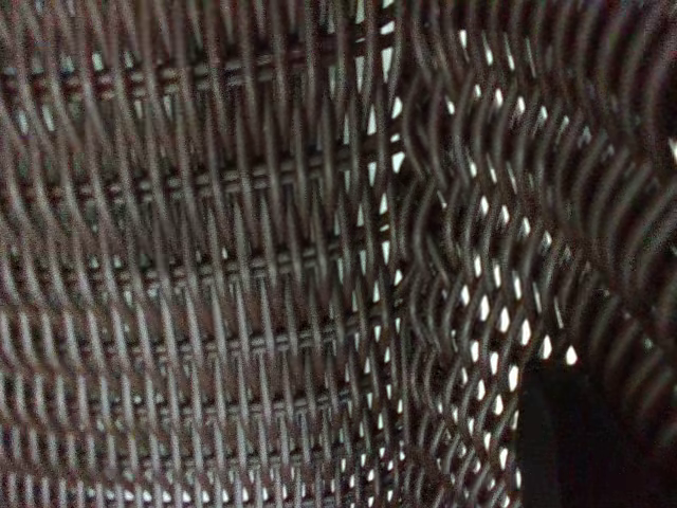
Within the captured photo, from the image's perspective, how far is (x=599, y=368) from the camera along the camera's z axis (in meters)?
0.119

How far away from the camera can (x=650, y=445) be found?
97 millimetres

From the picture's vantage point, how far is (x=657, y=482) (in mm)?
90

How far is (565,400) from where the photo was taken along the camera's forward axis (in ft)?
0.355

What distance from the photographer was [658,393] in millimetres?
105

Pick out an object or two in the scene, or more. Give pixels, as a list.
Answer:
- black basket (264, 265)

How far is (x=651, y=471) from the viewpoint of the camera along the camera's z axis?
0.303 ft

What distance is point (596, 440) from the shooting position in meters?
0.097
